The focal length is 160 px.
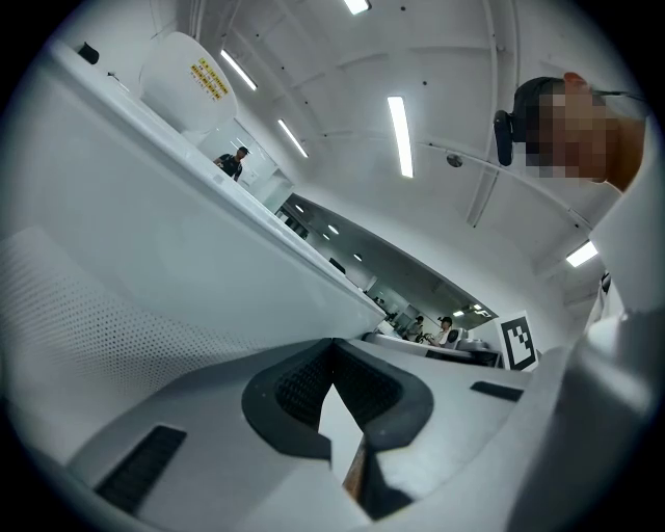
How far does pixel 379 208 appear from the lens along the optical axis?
3505 mm

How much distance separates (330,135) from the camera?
3443 mm

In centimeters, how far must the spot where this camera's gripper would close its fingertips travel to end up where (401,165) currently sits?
264.1

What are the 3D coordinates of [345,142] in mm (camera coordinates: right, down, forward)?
(352, -2988, 3315)

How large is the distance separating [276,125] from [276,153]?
34.66 inches

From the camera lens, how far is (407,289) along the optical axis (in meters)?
4.116

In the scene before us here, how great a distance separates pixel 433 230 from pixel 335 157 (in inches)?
132.38

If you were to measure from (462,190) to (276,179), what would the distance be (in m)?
5.132

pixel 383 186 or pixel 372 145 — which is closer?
pixel 372 145

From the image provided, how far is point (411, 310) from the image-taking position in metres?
4.052

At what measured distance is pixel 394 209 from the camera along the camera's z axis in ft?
10.885

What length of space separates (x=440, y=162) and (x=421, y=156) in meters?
0.368

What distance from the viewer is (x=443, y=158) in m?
2.006

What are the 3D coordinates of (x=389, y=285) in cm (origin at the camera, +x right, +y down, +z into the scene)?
(166.7, 62.6, 434.3)

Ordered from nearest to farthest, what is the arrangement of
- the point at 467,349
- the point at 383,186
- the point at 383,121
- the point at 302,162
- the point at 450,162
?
the point at 467,349, the point at 450,162, the point at 383,121, the point at 383,186, the point at 302,162

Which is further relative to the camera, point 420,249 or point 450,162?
point 420,249

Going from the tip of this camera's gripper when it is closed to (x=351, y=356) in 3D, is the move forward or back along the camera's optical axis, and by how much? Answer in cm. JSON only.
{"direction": "back", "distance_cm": 2.4}

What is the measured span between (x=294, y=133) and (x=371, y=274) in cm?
493.6

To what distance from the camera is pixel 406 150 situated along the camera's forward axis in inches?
67.37

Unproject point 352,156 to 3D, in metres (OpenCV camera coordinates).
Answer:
(0.551, -2.752, 3.551)

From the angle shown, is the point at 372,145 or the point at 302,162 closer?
the point at 372,145

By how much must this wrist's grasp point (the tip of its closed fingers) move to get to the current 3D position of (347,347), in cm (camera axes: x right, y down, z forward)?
(0.3, 0.2, -1.4)

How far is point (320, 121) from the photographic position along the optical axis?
130.72 inches

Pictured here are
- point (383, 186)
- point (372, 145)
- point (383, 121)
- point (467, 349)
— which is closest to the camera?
point (467, 349)

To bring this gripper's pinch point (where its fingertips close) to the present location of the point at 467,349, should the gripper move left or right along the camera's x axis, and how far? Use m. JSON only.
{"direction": "right", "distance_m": 0.136}

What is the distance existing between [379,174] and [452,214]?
1.921 metres

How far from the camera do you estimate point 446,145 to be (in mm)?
1826
